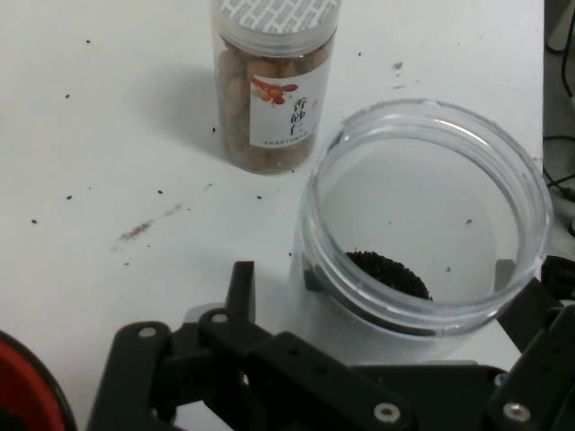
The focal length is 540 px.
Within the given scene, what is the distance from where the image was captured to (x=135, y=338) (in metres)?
0.126

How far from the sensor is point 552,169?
105.2cm

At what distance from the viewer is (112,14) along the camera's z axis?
1.332 feet

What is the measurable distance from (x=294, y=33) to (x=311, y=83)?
4.0 centimetres

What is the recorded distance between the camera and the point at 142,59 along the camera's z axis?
0.387 m

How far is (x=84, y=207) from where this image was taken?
0.328 meters

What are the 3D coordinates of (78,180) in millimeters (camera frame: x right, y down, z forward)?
(-129, -21, 337)

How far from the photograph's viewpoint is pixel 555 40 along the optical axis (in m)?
1.166

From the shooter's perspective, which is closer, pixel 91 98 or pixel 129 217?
pixel 129 217

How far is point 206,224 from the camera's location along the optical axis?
328 mm

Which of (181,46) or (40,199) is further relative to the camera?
(181,46)

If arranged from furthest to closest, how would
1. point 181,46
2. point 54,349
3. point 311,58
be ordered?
point 181,46 → point 54,349 → point 311,58

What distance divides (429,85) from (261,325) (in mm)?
214

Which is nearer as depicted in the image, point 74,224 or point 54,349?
point 54,349

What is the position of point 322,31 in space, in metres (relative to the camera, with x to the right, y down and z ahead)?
(0.016, -0.086, 0.254)

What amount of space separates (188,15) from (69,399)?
27.9 cm

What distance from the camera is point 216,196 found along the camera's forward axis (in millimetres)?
338

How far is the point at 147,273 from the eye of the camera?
1.021 feet

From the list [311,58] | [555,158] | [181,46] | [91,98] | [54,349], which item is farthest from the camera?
[555,158]

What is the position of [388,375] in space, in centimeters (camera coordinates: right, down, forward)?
(2.1, 3.4, 11.6)

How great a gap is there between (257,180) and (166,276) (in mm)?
83

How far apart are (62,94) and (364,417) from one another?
340 mm

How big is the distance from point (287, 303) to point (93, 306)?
0.106 meters
